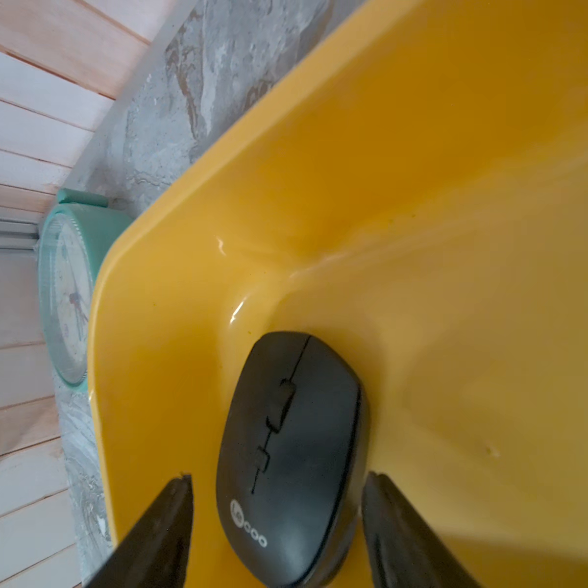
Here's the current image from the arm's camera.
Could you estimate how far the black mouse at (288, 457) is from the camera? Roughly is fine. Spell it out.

eleven centimetres

